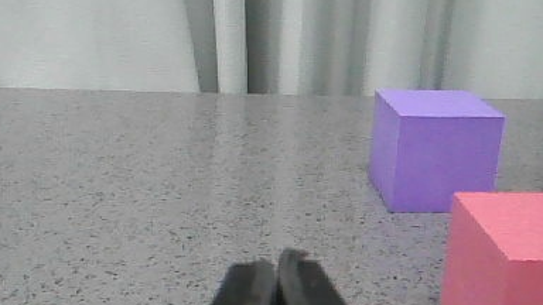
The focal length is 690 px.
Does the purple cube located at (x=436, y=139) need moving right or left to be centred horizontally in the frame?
left
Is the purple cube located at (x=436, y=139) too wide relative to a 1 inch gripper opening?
Yep.
